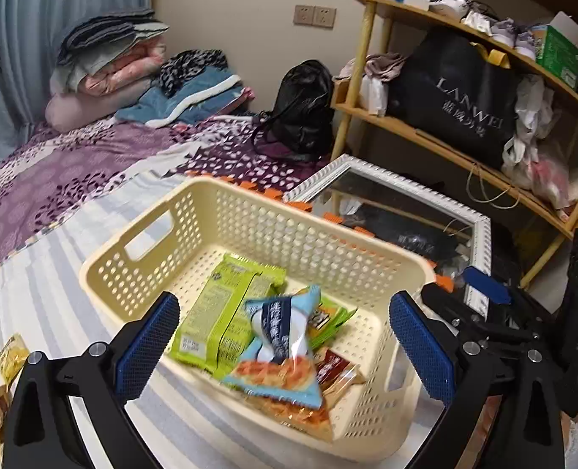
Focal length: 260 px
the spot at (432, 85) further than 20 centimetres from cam Yes
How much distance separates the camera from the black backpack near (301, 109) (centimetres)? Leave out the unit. 73.0
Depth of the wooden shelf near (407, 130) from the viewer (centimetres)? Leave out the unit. 56.4
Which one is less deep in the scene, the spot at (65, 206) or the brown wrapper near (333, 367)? brown wrapper near (333, 367)
